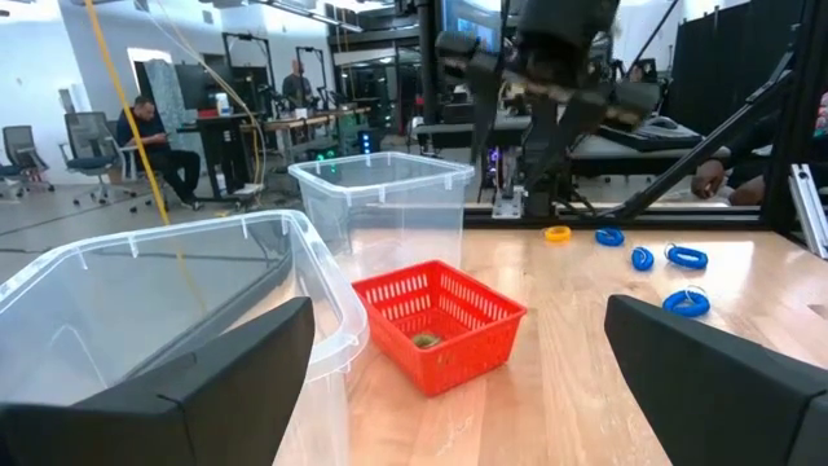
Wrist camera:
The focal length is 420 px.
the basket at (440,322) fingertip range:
34.3 cm
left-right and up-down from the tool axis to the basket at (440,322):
1.3 cm to the right, 18.1 cm down
